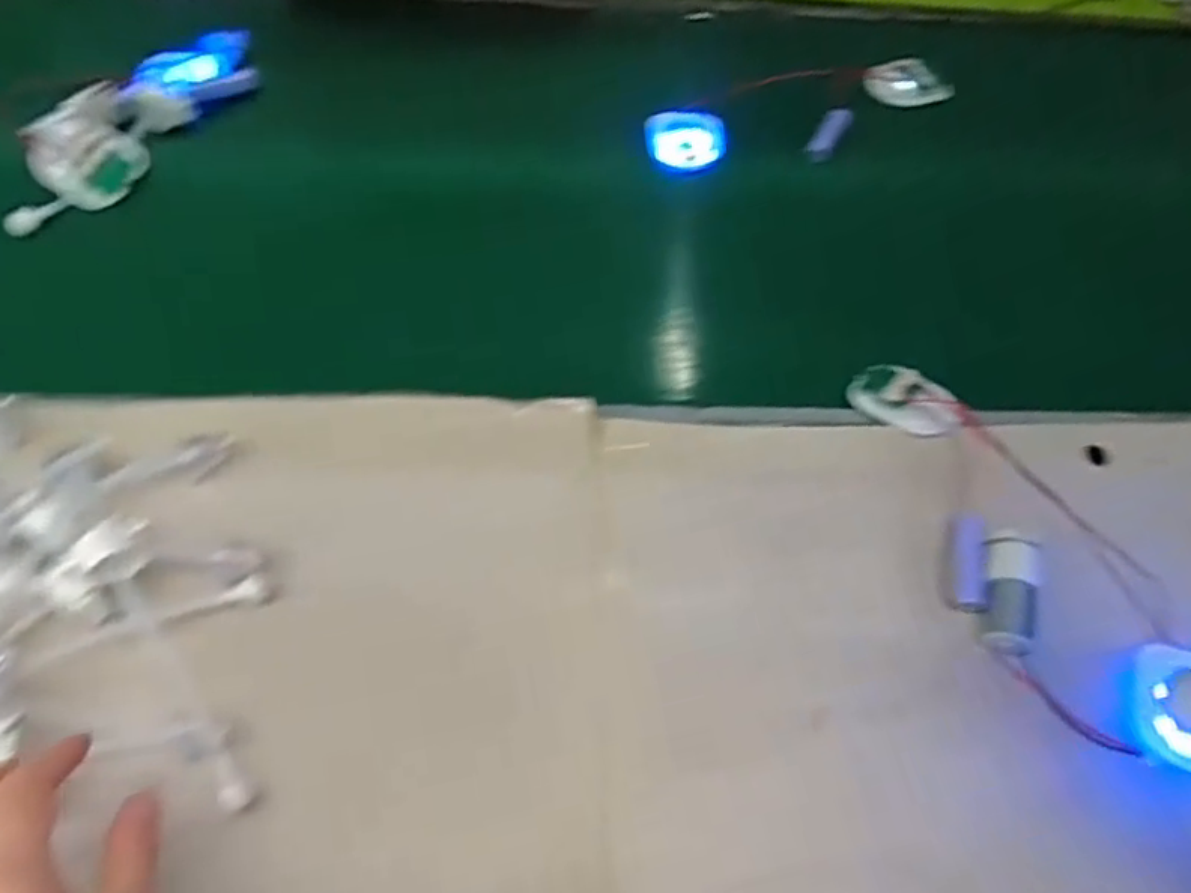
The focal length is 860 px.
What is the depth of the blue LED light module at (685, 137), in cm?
62.2
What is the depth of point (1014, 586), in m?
0.423
